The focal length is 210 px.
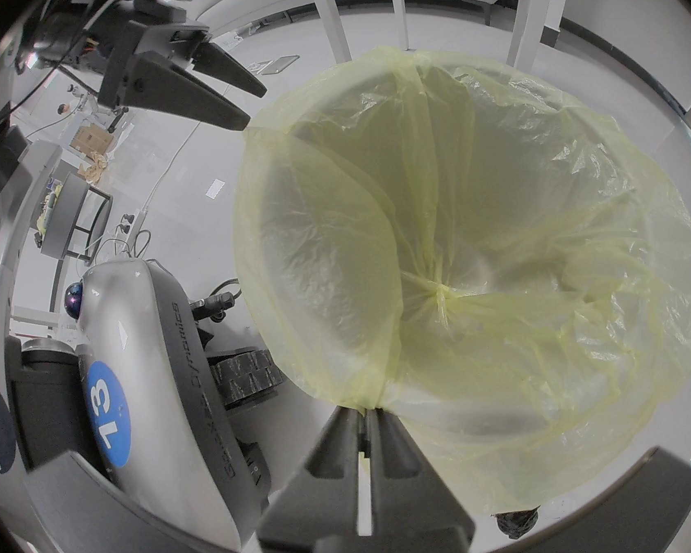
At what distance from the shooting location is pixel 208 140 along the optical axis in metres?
0.61

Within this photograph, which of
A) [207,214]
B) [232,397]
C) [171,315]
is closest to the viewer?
[171,315]

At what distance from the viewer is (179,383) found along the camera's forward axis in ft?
0.47

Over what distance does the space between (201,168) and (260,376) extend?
2.198 ft

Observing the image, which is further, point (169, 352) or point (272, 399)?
point (272, 399)

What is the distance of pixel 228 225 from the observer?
454mm

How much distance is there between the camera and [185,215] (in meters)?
0.53

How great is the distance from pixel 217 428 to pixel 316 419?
0.615 feet

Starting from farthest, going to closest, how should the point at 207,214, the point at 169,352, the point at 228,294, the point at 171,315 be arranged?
the point at 207,214, the point at 228,294, the point at 171,315, the point at 169,352

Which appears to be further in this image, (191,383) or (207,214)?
(207,214)

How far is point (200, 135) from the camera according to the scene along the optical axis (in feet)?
2.12

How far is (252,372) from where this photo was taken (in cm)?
23.8

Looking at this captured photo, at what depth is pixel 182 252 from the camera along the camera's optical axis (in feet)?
1.61

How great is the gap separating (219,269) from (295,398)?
1.015 ft

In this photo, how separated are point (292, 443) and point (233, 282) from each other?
1.062 feet

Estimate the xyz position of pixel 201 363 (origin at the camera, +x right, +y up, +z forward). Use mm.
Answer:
(-147, -85, 182)

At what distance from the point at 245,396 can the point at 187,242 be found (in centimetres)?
47.2

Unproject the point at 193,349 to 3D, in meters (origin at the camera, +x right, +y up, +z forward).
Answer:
(-0.155, -0.071, 0.182)

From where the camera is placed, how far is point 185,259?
48.1cm

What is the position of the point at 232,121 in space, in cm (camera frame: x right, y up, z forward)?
(-6.3, 8.5, 9.5)

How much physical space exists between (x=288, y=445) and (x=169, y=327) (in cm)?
28.5

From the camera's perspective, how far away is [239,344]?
0.37 metres

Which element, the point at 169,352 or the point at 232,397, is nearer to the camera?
the point at 169,352
